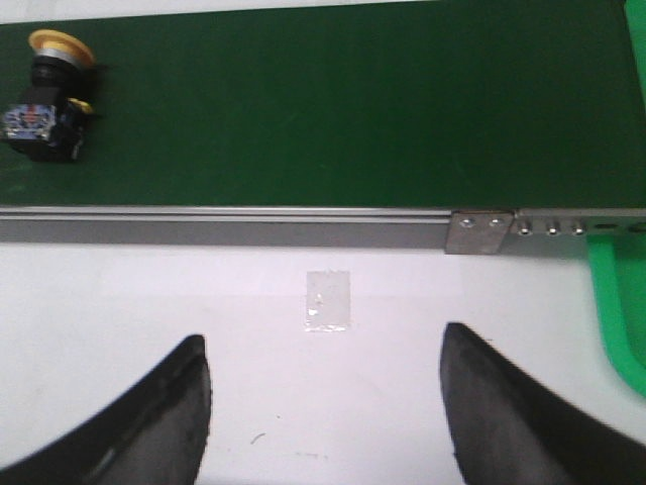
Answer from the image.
Straight-line distance, the surface at (59, 284) to the surface at (587, 302), in centimeters?
Answer:
Close to 36.3 centimeters.
Estimate the distance between the camera and the surface at (522, 468). Measure in centimeters.
Answer:
About 7.5 centimeters.
Compute the depth of the surface at (59, 284) in camera coordinates. Measure in centimeters.
Answer:
Somewhere near 36.6 centimeters.
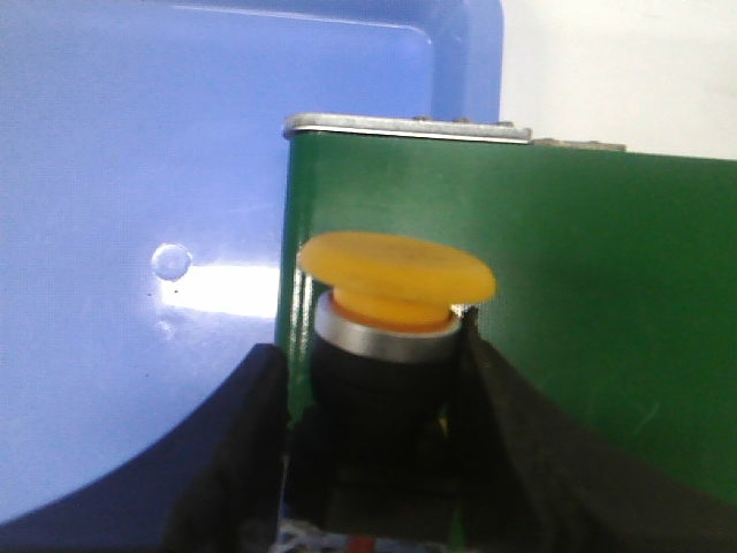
Straight-line distance, the surface at (509, 455) to the surface at (222, 333), in centimeters?
Answer:
Close to 18.6 centimeters.
Estimate the distance between the camera and the surface at (120, 130). Measure in centimeters.
Answer:
About 24.3 centimeters.
Compute the depth of the surface at (602, 120) in camera coordinates. Measure in centimeters.
Answer:
Somewhere near 25.4 centimeters.
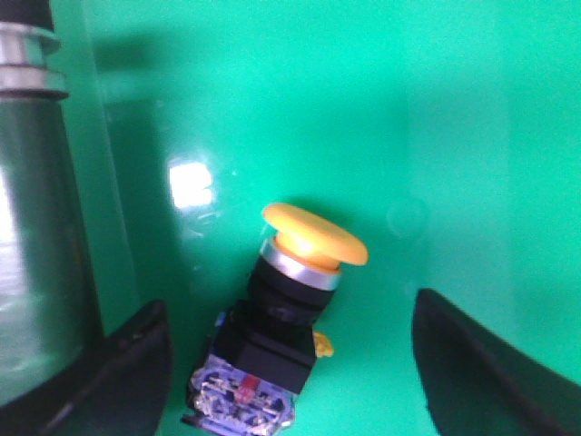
Straight-line distance, the surface at (307, 133) to the surface at (428, 20), in centimeters?
Answer:
Close to 5.4 centimeters.
Estimate the distance between the camera and the surface at (321, 78). Measure in centimeters.
Answer:
About 14.7 centimeters.
Compute the depth of the surface at (509, 278) in camera coordinates. Measure in centimeters.
Answer:
Somewhere near 15.6 centimeters.
